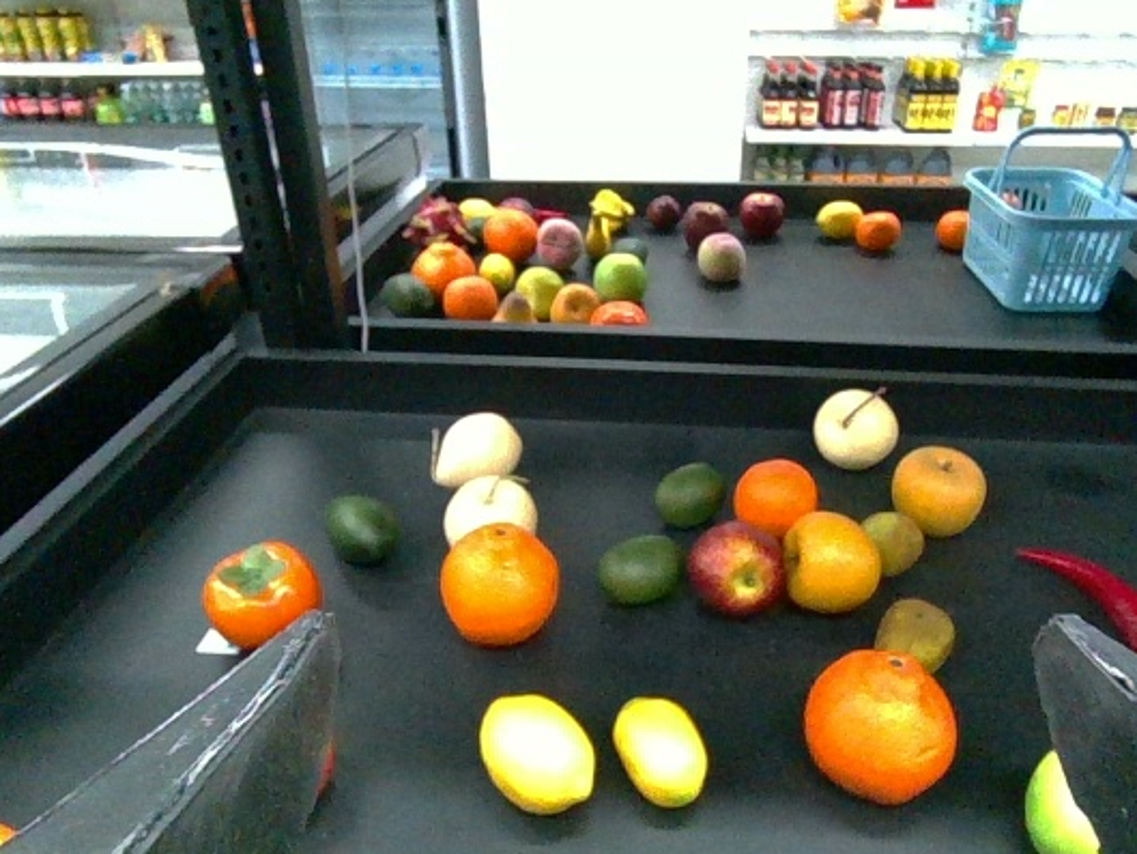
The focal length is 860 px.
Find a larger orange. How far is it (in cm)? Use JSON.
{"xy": [880, 726], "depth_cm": 55.3}
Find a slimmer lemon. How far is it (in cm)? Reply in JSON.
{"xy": [658, 749], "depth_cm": 57.8}
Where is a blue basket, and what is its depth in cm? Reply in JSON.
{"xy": [1052, 239], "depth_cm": 143.3}
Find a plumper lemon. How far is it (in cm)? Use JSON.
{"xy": [540, 753], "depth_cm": 56.5}
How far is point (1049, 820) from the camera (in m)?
0.526
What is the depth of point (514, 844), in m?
0.563
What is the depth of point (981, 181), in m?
1.726
